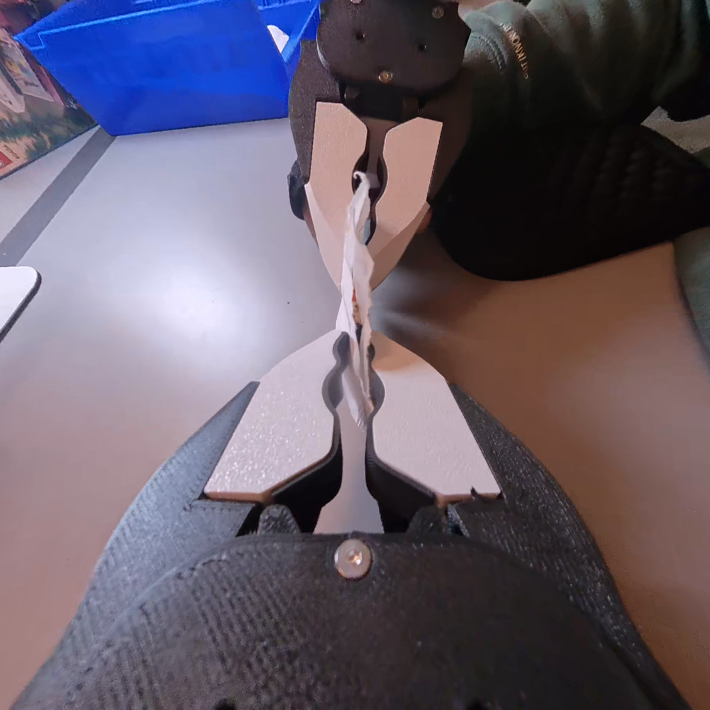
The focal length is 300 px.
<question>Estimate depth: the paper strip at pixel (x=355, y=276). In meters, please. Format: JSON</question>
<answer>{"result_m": 0.109}</answer>
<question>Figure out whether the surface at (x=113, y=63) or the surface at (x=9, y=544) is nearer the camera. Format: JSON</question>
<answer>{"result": "surface at (x=9, y=544)"}</answer>
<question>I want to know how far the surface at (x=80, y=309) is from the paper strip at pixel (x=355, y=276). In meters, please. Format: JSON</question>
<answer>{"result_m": 0.279}</answer>
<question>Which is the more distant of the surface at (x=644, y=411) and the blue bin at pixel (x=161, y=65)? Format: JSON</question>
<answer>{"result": "blue bin at pixel (x=161, y=65)"}</answer>
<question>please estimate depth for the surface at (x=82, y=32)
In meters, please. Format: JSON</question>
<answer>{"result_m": 0.306}</answer>
